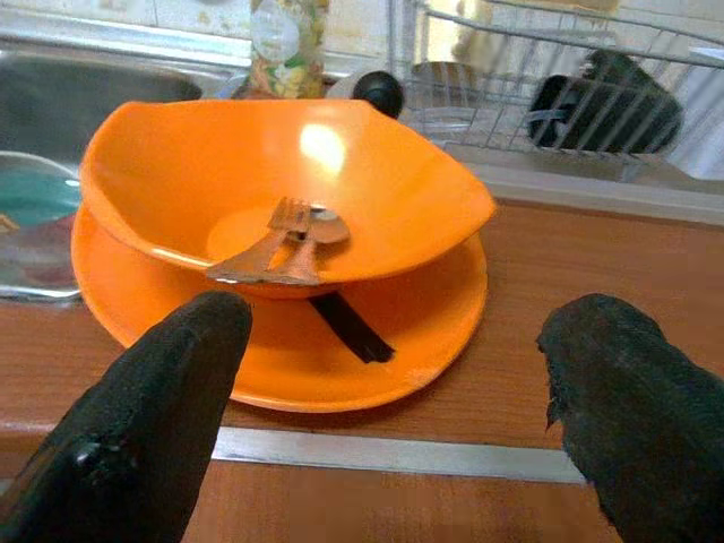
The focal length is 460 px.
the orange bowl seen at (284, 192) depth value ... 302 mm
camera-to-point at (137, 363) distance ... 67 mm
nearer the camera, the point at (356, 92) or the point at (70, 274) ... the point at (70, 274)
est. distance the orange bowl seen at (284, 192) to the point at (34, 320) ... 155 mm
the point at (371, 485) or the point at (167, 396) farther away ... the point at (371, 485)
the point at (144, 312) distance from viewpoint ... 209 mm
